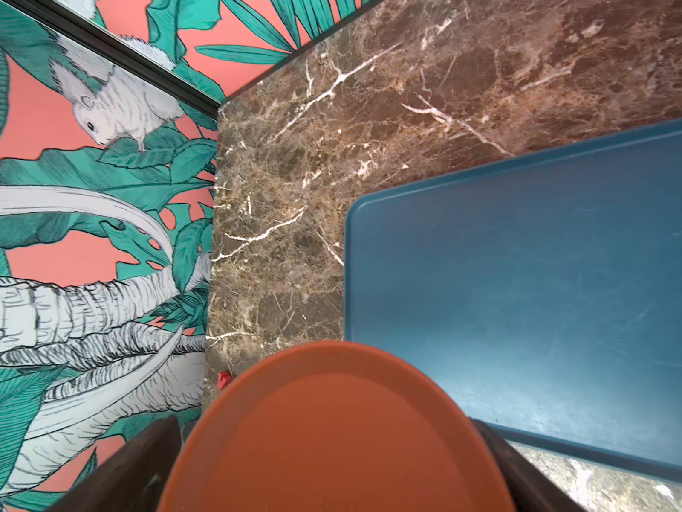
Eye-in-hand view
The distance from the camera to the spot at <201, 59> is 58.3cm.
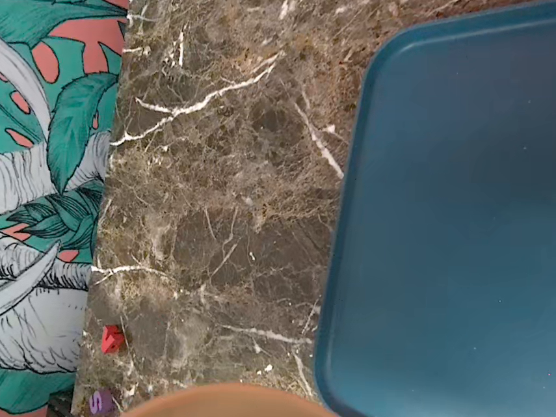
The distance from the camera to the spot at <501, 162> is 29.1cm.
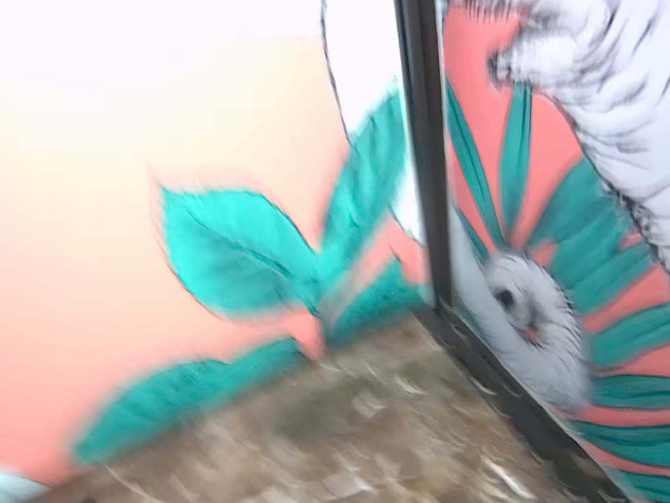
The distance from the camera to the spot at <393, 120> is 48.9cm.
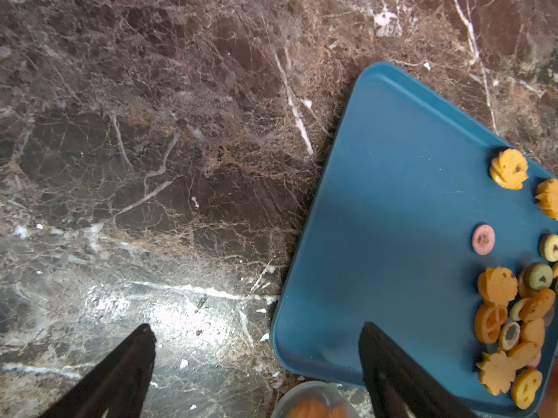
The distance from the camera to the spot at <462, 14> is 26.7cm.
